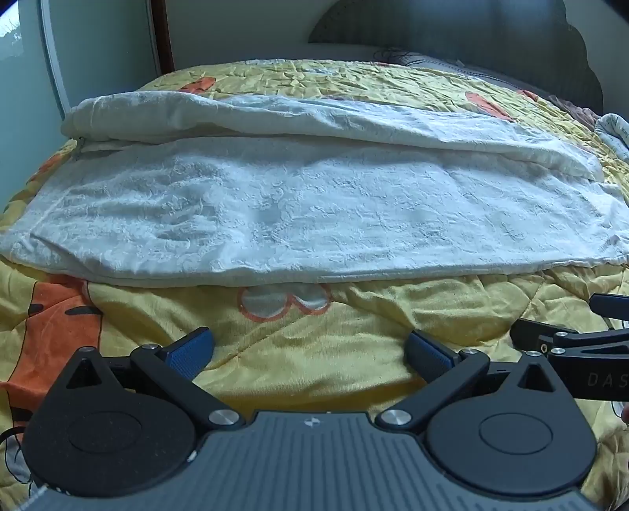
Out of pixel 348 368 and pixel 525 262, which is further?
pixel 525 262

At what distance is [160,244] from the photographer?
0.18 metres

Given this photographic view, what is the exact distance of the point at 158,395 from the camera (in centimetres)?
7.4

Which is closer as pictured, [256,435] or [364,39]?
[256,435]

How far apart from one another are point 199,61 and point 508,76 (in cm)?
164.4

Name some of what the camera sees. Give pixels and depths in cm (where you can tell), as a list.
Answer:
- white textured towel [298, 212]: 21.1 cm
- yellow quilt [354, 326]: 15.8 cm
- grey headboard [451, 28]
- crumpled cloth [613, 130]
- pillow [432, 63]: 88.1 cm

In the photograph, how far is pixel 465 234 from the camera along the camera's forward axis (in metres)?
0.20

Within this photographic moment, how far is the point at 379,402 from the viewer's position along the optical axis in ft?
0.43

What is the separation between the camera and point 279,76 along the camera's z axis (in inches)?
18.89

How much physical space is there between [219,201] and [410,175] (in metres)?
0.16

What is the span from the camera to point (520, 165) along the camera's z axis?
0.28 metres

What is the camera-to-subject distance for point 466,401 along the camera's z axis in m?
0.06

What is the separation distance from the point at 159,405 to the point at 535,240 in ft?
0.91

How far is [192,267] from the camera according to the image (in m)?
0.17

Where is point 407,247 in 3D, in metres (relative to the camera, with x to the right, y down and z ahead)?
(0.064, -0.013, 0.192)

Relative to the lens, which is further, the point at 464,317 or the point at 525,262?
the point at 525,262

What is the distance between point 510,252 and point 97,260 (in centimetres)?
30.2

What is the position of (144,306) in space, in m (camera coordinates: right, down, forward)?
(-0.100, 0.024, 0.153)
